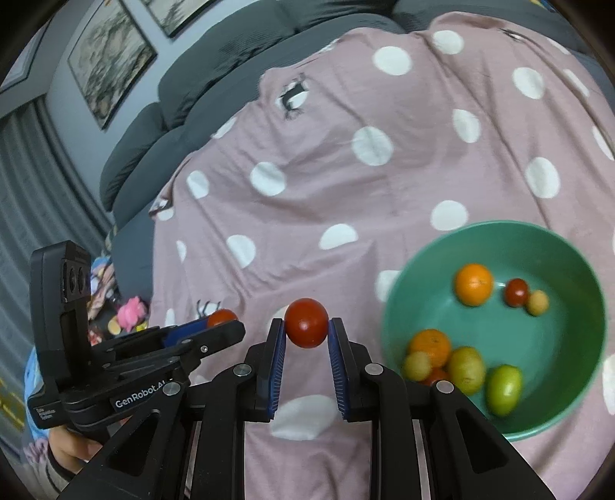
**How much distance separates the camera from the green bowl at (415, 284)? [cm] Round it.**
Depth: 22 cm.

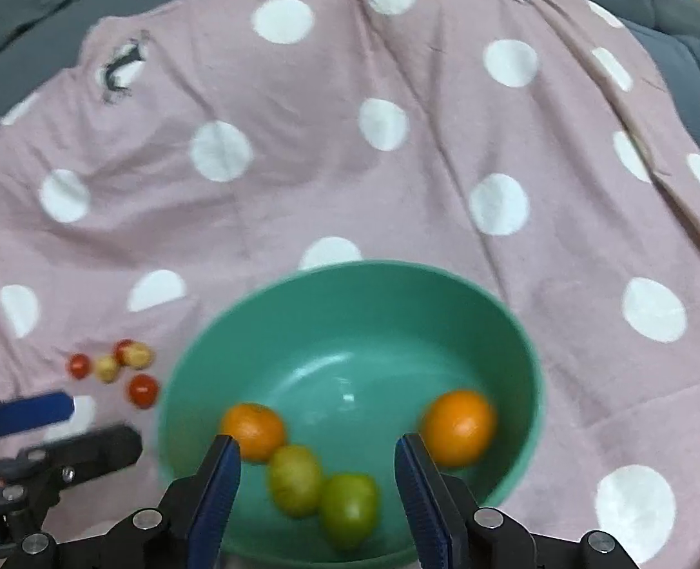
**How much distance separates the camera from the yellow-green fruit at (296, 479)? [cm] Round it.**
Depth: 19 cm.

